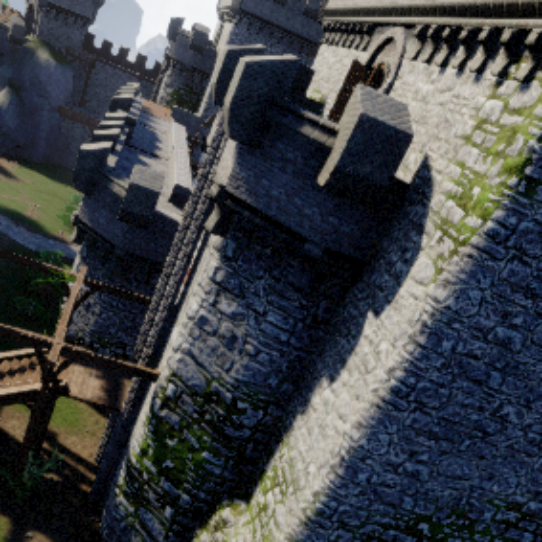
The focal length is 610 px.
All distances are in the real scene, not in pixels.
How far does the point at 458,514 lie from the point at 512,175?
794 cm

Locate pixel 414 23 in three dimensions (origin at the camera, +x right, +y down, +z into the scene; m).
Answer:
(3.74, -6.46, 18.41)

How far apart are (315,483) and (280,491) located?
6.58 feet

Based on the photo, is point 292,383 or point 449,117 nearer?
point 449,117

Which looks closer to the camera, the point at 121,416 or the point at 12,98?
the point at 121,416

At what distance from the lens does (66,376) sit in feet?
72.6

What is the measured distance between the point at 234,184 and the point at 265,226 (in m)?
1.45

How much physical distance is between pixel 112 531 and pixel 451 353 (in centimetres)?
1456

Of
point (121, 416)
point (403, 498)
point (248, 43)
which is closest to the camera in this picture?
point (403, 498)

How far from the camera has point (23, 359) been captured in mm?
23303

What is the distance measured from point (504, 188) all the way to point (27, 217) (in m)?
44.8

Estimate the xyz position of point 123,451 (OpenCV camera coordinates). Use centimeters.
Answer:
(-559, 683, 2192)

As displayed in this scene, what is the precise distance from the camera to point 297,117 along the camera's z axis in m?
15.8

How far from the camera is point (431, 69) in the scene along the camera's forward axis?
55.6 feet

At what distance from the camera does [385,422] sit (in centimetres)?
1335

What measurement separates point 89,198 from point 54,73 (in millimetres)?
42143

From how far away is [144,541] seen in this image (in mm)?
19866

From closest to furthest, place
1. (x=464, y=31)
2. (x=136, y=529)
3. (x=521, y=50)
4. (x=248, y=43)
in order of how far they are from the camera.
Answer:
(x=521, y=50), (x=464, y=31), (x=136, y=529), (x=248, y=43)

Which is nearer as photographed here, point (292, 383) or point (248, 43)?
point (292, 383)

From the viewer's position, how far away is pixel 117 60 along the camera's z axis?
71821 mm

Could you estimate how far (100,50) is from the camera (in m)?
71.1

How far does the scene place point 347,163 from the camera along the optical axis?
14.6 m

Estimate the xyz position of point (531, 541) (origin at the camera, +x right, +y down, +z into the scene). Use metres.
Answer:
(6.49, 6.84, 15.22)
